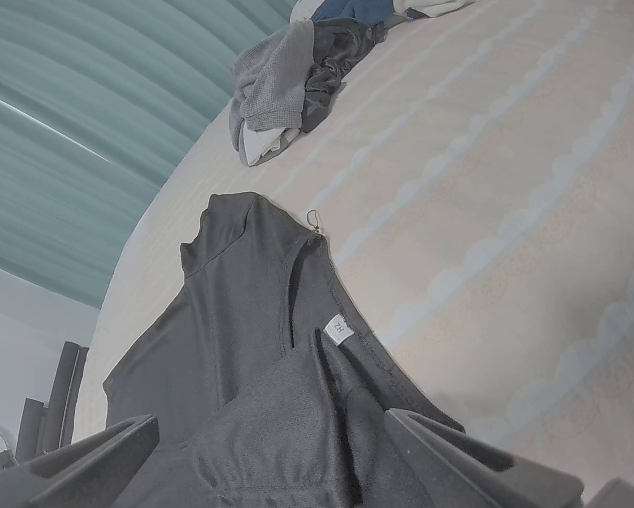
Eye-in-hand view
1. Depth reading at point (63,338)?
1458 mm
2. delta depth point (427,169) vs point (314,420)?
54 mm
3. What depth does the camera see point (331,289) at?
188 mm
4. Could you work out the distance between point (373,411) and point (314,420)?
41 mm
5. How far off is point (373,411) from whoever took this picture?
123 mm
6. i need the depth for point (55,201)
1214 mm
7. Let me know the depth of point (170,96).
1189 mm
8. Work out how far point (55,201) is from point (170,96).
1182 mm
